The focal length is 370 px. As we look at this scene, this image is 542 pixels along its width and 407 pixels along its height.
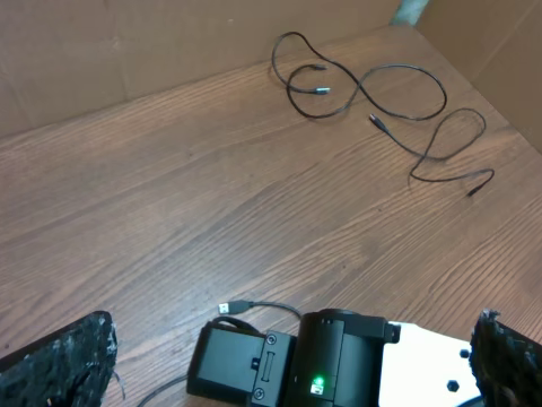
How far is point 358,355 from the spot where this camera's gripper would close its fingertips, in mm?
135

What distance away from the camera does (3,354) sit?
1.471 feet

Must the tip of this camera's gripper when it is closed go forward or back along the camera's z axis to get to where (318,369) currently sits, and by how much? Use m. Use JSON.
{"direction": "forward", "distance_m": 0.118}

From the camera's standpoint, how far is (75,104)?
1.978ft

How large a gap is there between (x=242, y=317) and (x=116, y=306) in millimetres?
164

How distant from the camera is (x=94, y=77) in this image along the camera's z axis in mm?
583

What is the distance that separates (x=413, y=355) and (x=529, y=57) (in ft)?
2.707

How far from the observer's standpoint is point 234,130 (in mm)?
665

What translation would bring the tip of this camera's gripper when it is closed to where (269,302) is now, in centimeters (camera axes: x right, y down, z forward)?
(-0.8, 10.8, 43.5)

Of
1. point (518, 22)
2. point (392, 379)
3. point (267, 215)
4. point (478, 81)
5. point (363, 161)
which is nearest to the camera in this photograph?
point (392, 379)

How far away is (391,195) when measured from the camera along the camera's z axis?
660 mm

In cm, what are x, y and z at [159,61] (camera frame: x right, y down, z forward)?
(-18.4, -23.7, 62.6)

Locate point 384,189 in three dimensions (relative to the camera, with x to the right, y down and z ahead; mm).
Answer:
(210, -26, 664)

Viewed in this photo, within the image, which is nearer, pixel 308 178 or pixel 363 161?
pixel 308 178

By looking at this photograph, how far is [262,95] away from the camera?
71.7 centimetres

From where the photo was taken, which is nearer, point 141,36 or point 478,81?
point 141,36

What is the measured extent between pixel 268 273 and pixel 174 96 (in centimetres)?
36.4

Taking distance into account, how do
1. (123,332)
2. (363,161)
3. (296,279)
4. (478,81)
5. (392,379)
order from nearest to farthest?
1. (392,379)
2. (123,332)
3. (296,279)
4. (363,161)
5. (478,81)

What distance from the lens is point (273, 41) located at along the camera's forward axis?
2.414 ft

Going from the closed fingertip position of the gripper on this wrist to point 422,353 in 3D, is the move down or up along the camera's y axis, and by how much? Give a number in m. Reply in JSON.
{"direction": "down", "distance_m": 0.050}

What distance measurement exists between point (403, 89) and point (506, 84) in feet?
0.806

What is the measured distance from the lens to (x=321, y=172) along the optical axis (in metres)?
0.656

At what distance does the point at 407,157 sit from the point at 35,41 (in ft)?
2.051

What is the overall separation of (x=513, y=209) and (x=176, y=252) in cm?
64.5

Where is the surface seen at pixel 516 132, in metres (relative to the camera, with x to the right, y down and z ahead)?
(0.577, -0.166, 0.816)

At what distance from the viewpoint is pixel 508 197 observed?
2.342 feet

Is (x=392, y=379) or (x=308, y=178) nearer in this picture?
(x=392, y=379)
